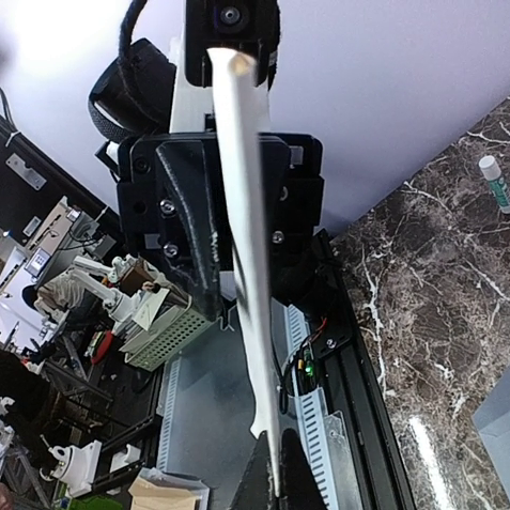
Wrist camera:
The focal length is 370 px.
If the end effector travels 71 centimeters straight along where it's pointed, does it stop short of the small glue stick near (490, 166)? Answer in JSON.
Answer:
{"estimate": false}
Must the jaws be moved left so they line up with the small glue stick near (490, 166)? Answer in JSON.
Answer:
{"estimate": false}
